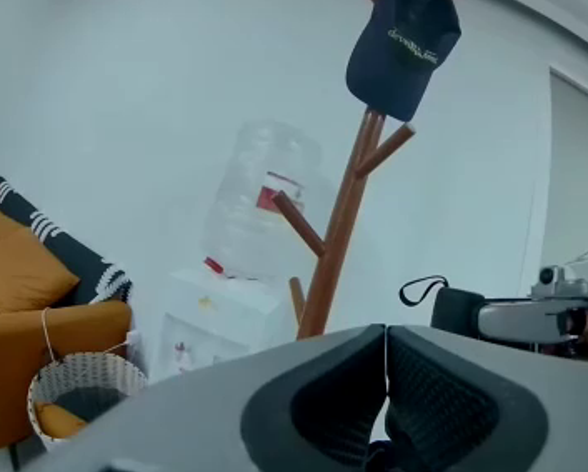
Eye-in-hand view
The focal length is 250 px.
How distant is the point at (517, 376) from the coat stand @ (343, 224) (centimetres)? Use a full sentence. distance from the coat stand @ (343, 224) to the point at (517, 376) is roughly 26.9 cm
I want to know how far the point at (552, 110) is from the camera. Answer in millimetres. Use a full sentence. Relative to the camera, the point at (552, 110) sits at a depth of 786 mm.
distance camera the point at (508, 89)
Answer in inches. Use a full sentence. In camera coordinates, the point at (508, 89) has a depth of 31.3 in.
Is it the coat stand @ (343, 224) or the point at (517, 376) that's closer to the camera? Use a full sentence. Of the coat stand @ (343, 224) and the point at (517, 376), the one in front from the camera's view is the point at (517, 376).
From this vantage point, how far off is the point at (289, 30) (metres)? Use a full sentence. The estimated depth of the point at (289, 30) from the camera is 1.038 m.
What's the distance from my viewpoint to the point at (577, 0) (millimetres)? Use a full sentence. Measured from the camera, the point at (577, 0) is 445 mm away.
